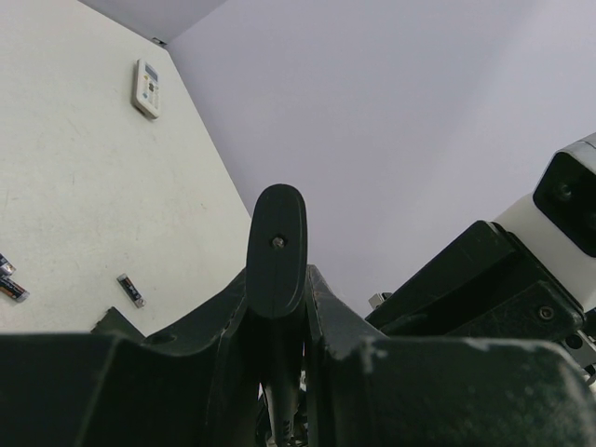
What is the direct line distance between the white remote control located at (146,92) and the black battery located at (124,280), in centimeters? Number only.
35.8
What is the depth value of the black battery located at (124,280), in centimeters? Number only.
41.4
